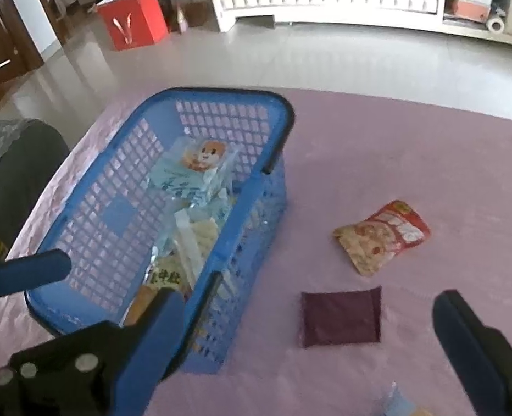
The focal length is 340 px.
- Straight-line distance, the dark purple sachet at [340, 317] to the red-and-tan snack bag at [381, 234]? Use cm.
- 9.0 centimeters
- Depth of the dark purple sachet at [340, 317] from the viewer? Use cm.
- 27.6 centimeters
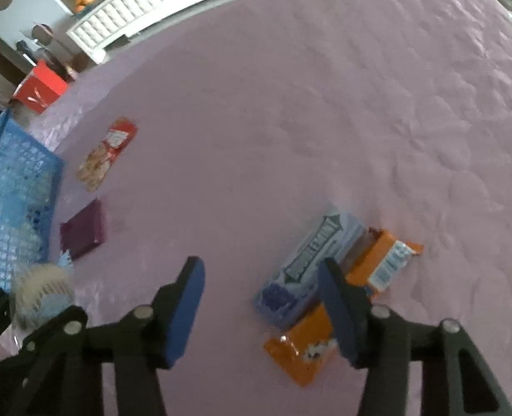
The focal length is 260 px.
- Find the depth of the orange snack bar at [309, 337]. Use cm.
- 11.8 centimeters
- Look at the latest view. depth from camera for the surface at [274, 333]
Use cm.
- 14.1 centimeters
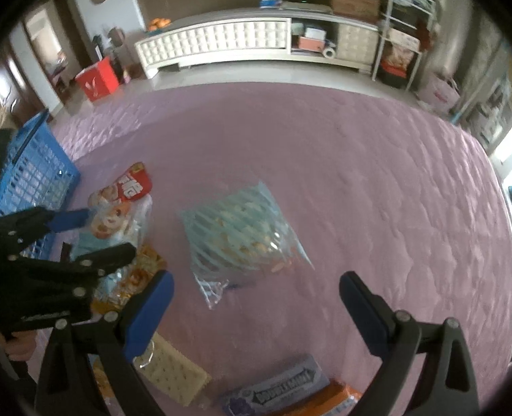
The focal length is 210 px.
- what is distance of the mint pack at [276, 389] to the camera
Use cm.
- 10.1 centimeters
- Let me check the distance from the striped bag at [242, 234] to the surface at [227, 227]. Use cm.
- 1.3 centimeters
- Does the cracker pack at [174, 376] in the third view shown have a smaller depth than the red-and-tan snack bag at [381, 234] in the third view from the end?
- Yes
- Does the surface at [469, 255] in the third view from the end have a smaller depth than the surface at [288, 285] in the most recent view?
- No
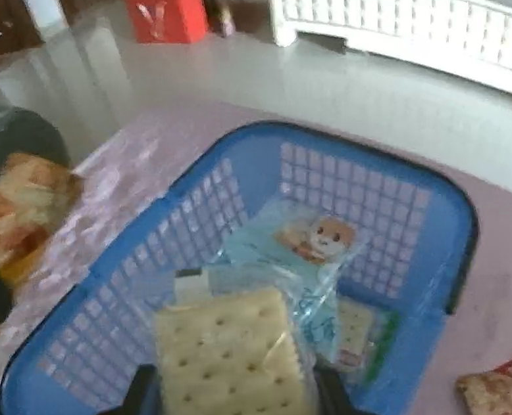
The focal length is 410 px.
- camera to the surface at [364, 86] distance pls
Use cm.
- 133.5 centimeters
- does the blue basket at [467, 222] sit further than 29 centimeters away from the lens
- No
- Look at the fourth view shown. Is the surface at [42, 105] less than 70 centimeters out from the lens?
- No
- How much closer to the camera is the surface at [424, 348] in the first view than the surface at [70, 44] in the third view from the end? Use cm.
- 99.9 centimeters
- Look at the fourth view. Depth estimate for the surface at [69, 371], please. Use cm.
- 19.6 centimeters
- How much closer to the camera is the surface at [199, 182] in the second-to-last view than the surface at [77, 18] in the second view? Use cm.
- 73.2 centimeters
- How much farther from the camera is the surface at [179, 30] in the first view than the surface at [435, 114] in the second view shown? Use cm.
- 160.6 centimeters
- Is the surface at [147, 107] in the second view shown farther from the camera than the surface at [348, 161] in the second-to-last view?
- Yes
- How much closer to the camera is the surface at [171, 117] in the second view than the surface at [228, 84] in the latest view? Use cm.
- 122.1 centimeters
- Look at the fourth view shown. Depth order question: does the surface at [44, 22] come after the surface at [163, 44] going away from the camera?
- Yes
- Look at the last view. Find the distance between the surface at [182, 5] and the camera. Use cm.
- 161.2 centimeters
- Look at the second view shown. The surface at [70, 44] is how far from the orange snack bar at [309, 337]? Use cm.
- 223.6 centimeters
